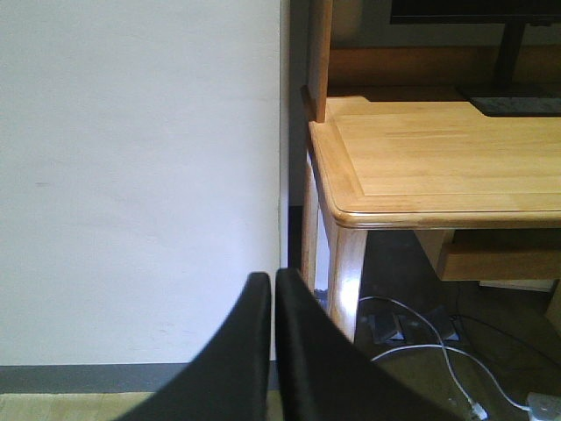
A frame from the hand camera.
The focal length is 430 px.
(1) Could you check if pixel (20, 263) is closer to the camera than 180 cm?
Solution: Yep.
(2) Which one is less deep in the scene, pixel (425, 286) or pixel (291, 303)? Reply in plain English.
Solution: Comparing pixel (425, 286) with pixel (291, 303), the nearer to the camera is pixel (291, 303).
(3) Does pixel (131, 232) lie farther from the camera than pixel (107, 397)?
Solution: Nope.
